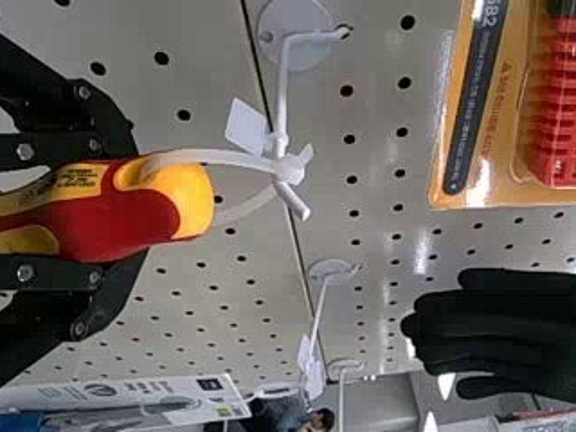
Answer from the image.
* **the point at (123, 27) distance from lens (centimetres):** 17
* **pixel of the black glove:** (558, 339)
* **the pegboard at (387, 234) distance from lens (centimetres):** 27
* **3D distance between the point at (434, 195) and the point at (324, 243) (centimetres):** 15
